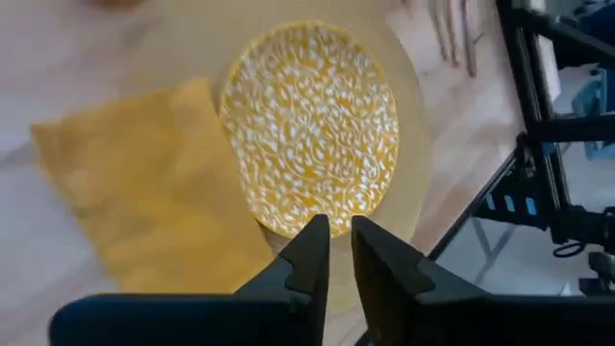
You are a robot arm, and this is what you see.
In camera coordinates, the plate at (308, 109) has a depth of 0.321 m.
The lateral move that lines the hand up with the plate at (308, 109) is 0.012 m left.
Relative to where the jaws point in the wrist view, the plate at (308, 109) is 0.010 m up.
